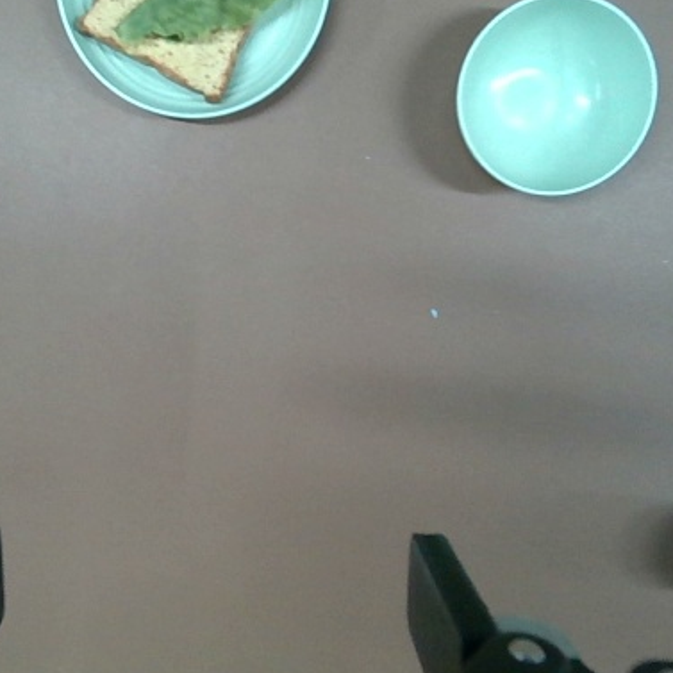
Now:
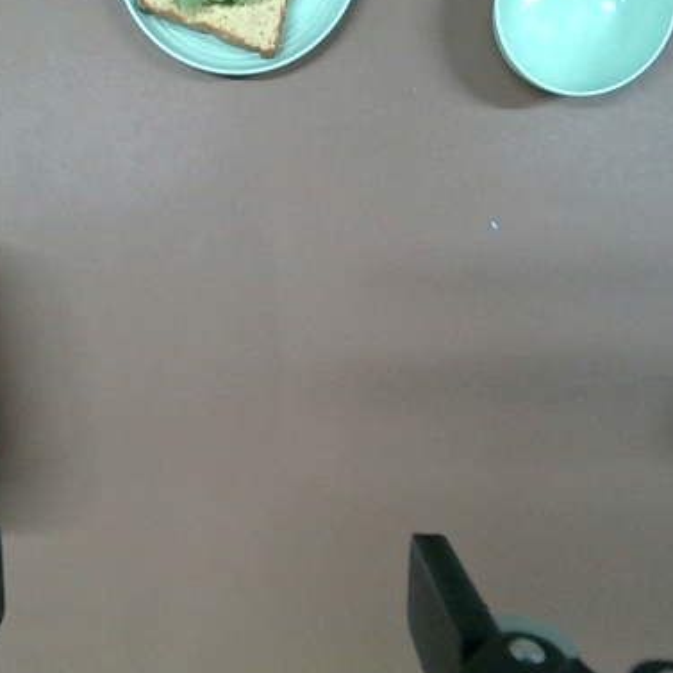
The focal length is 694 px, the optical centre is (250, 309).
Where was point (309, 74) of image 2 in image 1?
[256, 125]
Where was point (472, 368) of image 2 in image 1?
[391, 459]
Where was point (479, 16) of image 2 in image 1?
[444, 91]
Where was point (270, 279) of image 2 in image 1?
[188, 337]
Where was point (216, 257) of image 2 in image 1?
[134, 307]
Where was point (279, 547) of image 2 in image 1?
[165, 618]
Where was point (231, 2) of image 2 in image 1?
[176, 39]
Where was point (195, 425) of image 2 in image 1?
[90, 480]
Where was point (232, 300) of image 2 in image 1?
[145, 354]
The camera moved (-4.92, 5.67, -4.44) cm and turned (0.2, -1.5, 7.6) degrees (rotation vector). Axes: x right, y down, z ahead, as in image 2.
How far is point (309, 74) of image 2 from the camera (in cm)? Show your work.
Match in image 1: (256, 125)
Lens distortion: small
With the camera's turn undone = (256, 125) rotated by (-0.2, 1.5, -7.6) degrees = (250, 127)
Shift in x = 250 - 309 = -59 px
Pixels from centre = 250 - 250 = 0 px
Depth = (focal length · move right - pixels from centre · move ahead) / shift = (694 · (-4.92) - 0 · (-4.44)) / (-59) = (-3414.48 - 0) / (-59) = -3414.48 / (-59) = 57.9 cm
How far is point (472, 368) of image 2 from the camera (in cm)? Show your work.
Match in image 1: (391, 459)
Lens distortion: small
With the camera's turn undone = (391, 459) rotated by (-0.2, 1.5, -7.6) degrees = (429, 441)
Shift in y = 441 - 368 = 73 px
Pixels from centre = 441 - 309 = 132 px
Depth = (focal length · move down - pixels from centre · move ahead) / shift = (694 · 5.67 - 132 · (-4.44)) / 73 = (3934.98 - (-586.08)) / 73 = 4521.06 / 73 = 61.9 cm
